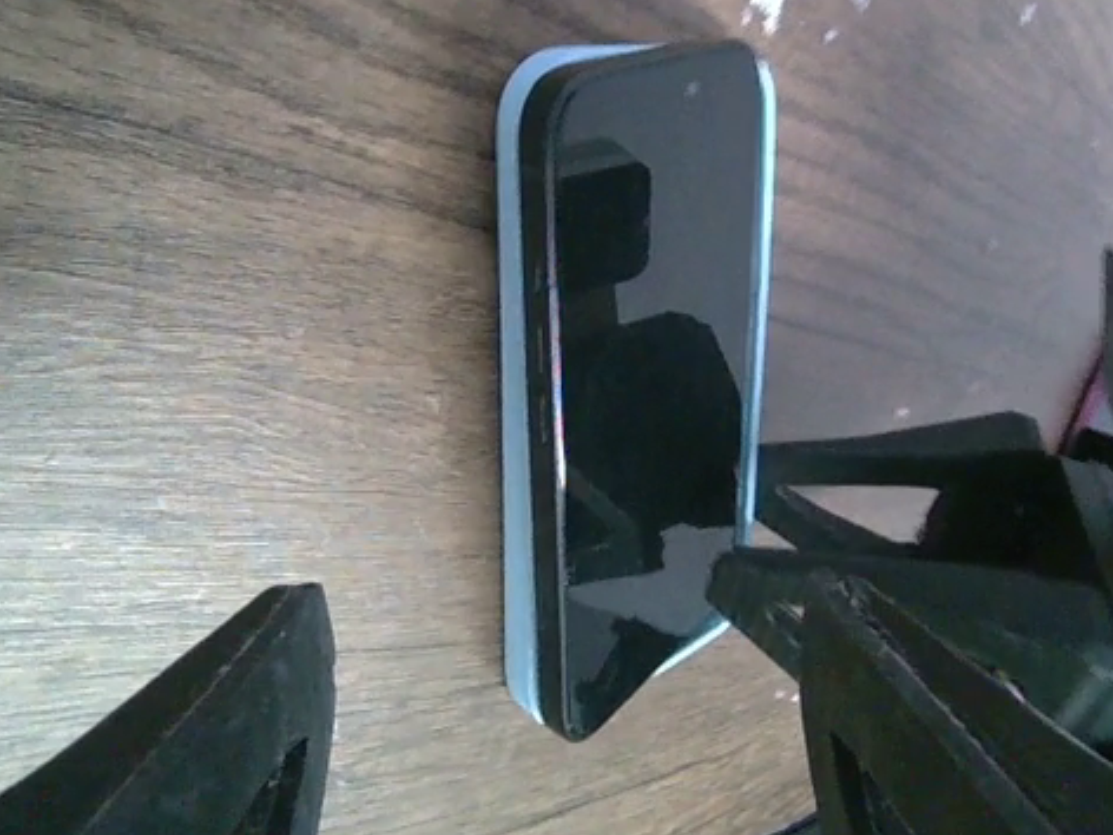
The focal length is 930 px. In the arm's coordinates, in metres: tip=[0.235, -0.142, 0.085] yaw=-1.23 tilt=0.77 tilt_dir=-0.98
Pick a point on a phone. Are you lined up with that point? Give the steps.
Phone: pixel (637, 149)
Going straight down, the gripper lands at: (234, 421)
Offset right in the picture ≈ 0.076 m
Offset up in the picture ≈ 0.040 m
Picture right, in the arm's axes = (cos(yaw), sin(yaw)) = (cos(-1.23), sin(-1.23)) = (0.334, -0.942)
Picture up, in the arm's axes = (-sin(yaw), cos(yaw)) = (0.942, 0.334)
Move = offset right · picture right + offset up · picture up = 0.076 · (0.334, -0.942) + 0.040 · (0.942, 0.334) = (0.063, -0.058) m
New position = tip + move = (0.235, -0.142) + (0.063, -0.058) = (0.298, -0.200) m
Length of the move = √(0.063² + (-0.058)²) = 0.086 m
Lined up (within 0.02 m)? 0.086 ≥ 0.02, so no
